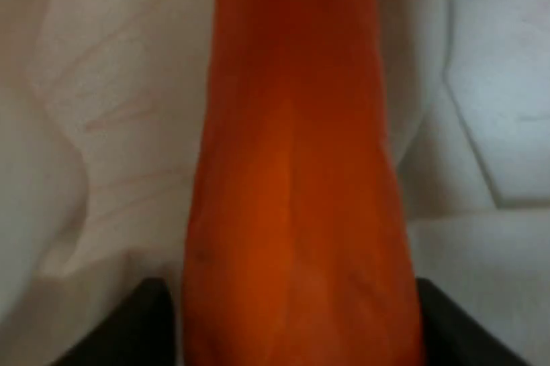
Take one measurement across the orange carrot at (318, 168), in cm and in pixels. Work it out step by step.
Actual size: about 3.0 cm
Opposite edges: (198, 168), (391, 168)
Apparent size = 391 - 198 = 193 px
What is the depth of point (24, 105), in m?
0.145
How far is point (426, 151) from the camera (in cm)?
12.5
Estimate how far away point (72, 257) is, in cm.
14.6
